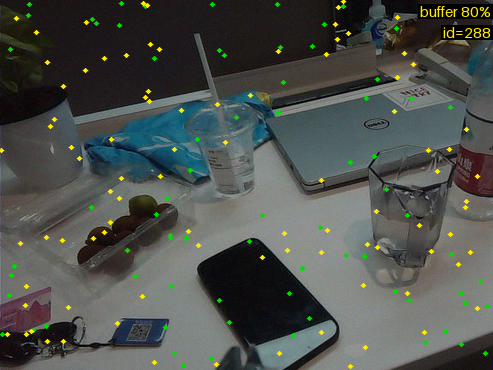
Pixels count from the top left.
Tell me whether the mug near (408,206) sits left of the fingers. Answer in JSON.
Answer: {"answer": false}
